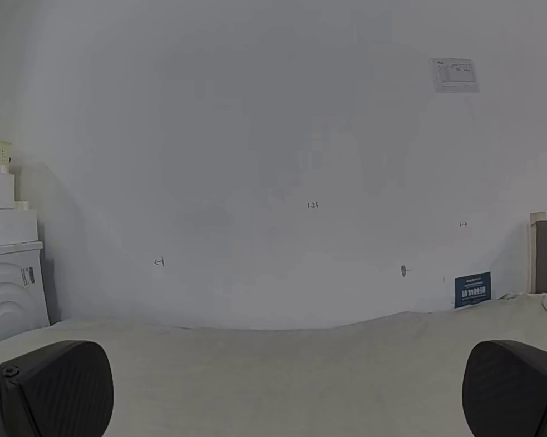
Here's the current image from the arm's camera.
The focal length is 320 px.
Query: need distance the surface at (194, 100) to the surface at (365, 390)
Result: 119.8cm
Query: how far away is the surface at (78, 43) from the camera in this shot
Result: 129.8cm
Query: Is the surface at (493, 324) in front of the surface at (84, 170), as seen from the camera? Write 1 for yes and 0 for no.
Result: 1
Query: Need to know the nearer one: the surface at (415, 79) or the surface at (365, 390).
Result: The surface at (365, 390)
Query: Tell me the distance from the camera to the surface at (153, 415).
Result: 58.0cm
Query: So how far is the surface at (153, 415) from the surface at (78, 43)?
Result: 171.6cm
